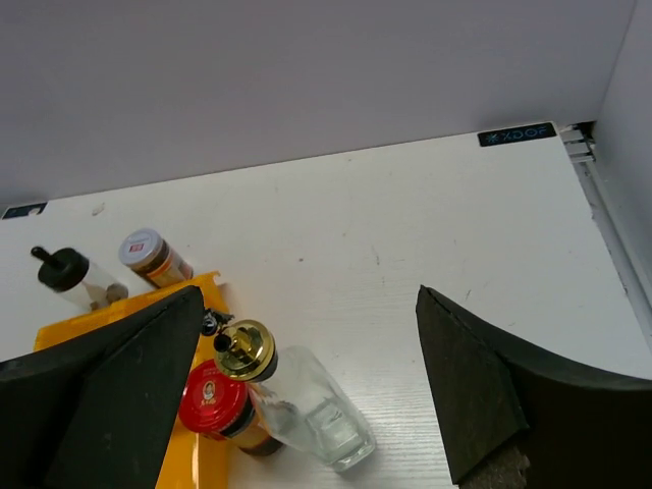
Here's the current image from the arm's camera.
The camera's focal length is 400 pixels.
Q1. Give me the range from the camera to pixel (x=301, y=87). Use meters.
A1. Approximately 0.603 meters.

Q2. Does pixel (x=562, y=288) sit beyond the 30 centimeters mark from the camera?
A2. Yes.

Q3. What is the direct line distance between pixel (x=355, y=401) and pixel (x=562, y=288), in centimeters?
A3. Approximately 27.4 centimeters.

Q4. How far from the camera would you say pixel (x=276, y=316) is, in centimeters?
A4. Approximately 54.1 centimeters.

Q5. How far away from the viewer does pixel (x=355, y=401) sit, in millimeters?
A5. Approximately 449 millimeters.

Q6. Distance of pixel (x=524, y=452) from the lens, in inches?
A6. Approximately 2.7 inches.

